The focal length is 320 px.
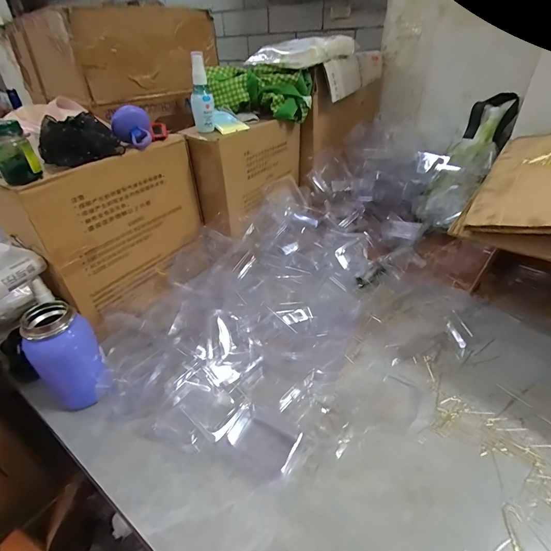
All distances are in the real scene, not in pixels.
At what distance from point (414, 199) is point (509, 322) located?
0.371 meters

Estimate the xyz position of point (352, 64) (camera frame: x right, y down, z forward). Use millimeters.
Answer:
(179, -491, 757)

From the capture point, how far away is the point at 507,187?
48.1cm

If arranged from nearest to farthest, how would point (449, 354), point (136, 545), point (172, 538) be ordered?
point (172, 538) < point (449, 354) < point (136, 545)

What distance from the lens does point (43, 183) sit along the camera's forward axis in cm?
41.5

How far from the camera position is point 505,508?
0.335 m

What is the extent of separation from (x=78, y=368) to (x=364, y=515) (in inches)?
14.87

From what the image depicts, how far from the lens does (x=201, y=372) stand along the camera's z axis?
1.476ft

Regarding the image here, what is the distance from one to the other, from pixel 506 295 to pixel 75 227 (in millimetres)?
732

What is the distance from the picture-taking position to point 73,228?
0.456 metres

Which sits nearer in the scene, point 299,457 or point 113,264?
point 299,457

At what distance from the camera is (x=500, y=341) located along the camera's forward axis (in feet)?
1.700

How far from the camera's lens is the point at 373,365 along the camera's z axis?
490 millimetres

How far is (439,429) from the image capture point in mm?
404

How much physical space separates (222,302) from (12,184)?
0.320 m

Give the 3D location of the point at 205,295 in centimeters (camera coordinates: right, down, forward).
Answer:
(-11.7, 3.3, 54.4)

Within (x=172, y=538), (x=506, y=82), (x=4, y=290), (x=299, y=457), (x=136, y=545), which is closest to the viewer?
(x=172, y=538)

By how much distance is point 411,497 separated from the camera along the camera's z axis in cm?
34.1

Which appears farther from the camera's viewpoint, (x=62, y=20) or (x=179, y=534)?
(x=62, y=20)

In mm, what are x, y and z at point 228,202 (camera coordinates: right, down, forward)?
(-89, -138, 617)

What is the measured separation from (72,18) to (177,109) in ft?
0.755

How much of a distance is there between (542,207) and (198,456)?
52.6 cm

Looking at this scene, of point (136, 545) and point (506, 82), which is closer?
point (136, 545)
